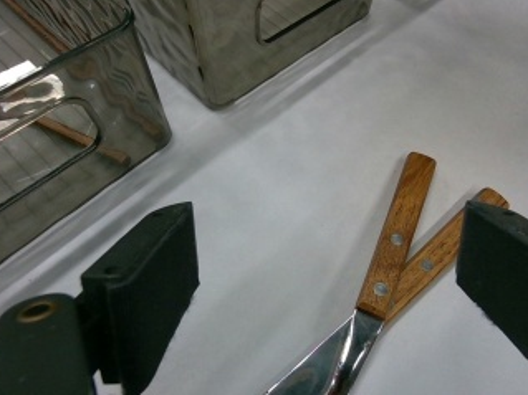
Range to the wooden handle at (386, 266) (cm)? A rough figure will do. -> 16 centimetres.
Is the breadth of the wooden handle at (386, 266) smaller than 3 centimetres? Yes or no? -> Yes.
